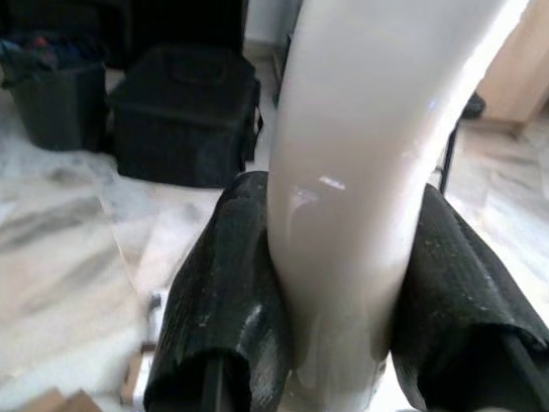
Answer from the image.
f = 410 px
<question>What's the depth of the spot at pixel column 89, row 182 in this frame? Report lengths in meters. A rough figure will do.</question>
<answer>1.10 meters.</answer>
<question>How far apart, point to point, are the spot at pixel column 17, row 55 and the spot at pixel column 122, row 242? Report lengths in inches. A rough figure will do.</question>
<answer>21 inches.</answer>
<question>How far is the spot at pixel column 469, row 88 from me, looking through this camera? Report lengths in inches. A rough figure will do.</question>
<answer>3 inches.</answer>
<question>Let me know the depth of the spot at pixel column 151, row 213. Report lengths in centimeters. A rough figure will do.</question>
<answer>105 centimeters.</answer>
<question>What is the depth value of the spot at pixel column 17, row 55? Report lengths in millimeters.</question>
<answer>1007 millimeters.</answer>
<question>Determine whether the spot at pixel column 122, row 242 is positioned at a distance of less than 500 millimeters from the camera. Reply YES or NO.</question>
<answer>NO.</answer>
